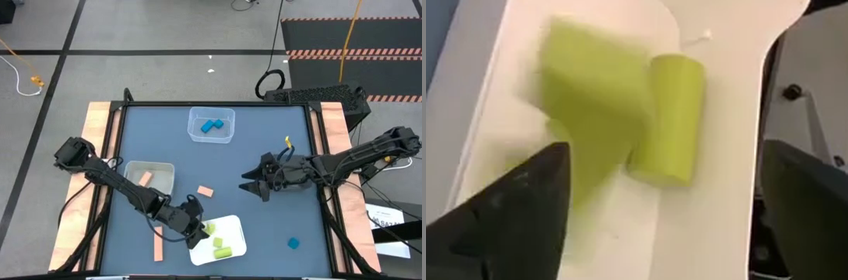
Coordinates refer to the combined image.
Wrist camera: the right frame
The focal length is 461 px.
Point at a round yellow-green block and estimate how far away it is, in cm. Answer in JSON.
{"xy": [668, 113], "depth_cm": 21.2}
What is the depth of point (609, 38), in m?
0.226
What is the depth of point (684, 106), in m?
0.214
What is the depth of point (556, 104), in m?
0.201
